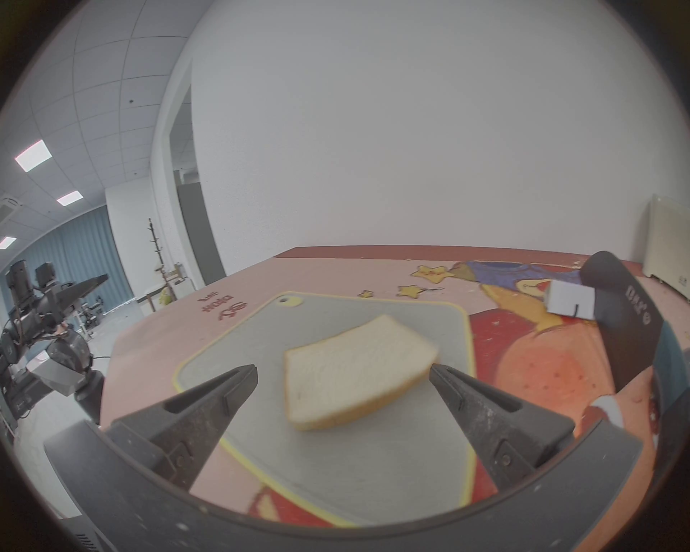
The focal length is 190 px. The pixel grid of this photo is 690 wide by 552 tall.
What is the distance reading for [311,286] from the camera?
304 mm

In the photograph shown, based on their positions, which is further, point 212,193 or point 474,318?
point 212,193

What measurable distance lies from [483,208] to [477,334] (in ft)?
0.988

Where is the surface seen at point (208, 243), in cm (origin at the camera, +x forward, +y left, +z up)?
(208.4, 178.6, 41.7)

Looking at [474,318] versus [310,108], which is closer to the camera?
[474,318]

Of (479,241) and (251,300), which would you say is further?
(479,241)

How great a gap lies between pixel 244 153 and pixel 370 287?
2.560 ft

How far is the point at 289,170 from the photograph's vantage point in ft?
1.782

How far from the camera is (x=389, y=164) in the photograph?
0.382m

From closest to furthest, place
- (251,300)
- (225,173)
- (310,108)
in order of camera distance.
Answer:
(251,300)
(310,108)
(225,173)

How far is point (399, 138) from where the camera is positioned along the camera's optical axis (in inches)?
13.55

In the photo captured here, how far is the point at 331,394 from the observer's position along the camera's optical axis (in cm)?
10.3

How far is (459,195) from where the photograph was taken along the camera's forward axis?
1.075 ft

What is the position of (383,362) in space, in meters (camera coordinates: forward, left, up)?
(0.120, -0.027, -0.061)

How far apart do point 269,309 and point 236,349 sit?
8.1 centimetres

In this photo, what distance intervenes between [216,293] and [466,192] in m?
0.567

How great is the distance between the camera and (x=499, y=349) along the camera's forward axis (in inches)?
4.59

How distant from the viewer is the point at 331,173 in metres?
0.469

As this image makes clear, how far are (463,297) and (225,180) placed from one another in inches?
41.44

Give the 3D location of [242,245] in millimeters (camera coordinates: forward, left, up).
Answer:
(870, 521, 151)

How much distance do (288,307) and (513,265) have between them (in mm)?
357

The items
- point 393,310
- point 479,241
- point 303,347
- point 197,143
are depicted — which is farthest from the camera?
point 197,143

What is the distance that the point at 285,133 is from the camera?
493 millimetres
